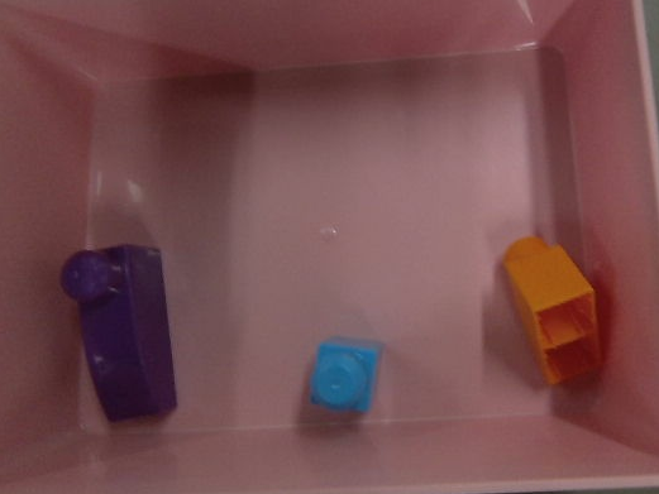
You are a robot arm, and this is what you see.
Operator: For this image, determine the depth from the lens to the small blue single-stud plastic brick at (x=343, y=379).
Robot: Approx. 282 mm.
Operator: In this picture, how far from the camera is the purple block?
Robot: Approx. 310 mm.
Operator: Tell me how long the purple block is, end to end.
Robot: Approx. 93 mm.
